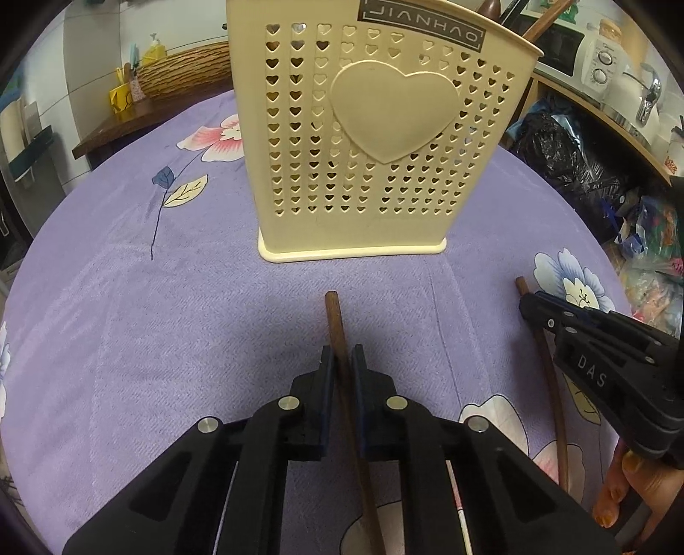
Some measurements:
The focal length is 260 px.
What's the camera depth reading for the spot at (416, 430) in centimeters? Maybe 6.2 cm.
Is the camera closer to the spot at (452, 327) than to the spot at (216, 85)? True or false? True.
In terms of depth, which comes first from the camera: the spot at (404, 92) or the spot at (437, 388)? The spot at (404, 92), I think.
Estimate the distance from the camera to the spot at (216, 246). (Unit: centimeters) Depth: 16.1 cm.
